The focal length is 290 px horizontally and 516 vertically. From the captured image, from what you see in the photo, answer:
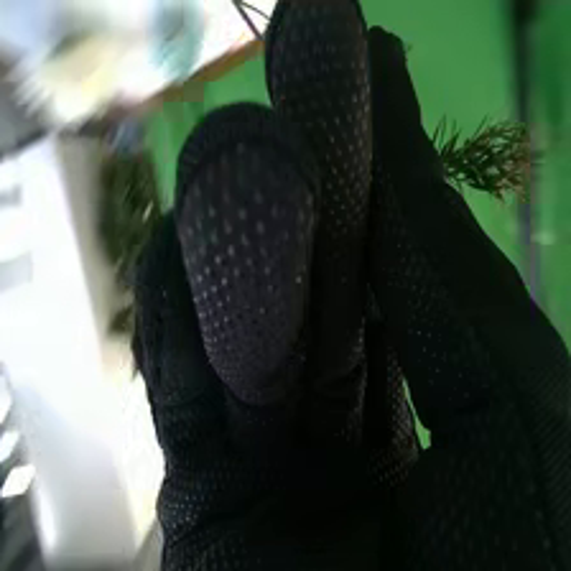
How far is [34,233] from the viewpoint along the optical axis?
256.1 cm

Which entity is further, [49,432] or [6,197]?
[49,432]

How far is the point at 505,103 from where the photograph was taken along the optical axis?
1.02 metres

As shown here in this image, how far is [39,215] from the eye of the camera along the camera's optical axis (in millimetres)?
2545

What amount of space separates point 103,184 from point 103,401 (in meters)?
1.17

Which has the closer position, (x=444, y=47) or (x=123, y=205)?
(x=444, y=47)

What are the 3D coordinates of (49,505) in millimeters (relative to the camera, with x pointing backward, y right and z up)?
(-2832, -2366, -1240)

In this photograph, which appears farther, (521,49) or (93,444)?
(93,444)

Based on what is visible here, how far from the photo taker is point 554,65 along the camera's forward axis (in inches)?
38.43

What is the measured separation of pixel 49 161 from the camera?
2498 millimetres

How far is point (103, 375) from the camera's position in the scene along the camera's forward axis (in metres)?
2.67

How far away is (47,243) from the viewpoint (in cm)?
256.5

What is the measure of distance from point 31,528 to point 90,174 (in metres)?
2.27

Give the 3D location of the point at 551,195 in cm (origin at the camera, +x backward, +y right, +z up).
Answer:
(-103.2, 95.2, 18.0)

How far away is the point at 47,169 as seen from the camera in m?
2.51

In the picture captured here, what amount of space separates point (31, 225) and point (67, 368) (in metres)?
0.78

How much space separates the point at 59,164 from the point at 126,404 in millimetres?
1370

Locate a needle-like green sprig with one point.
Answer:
(490,159)
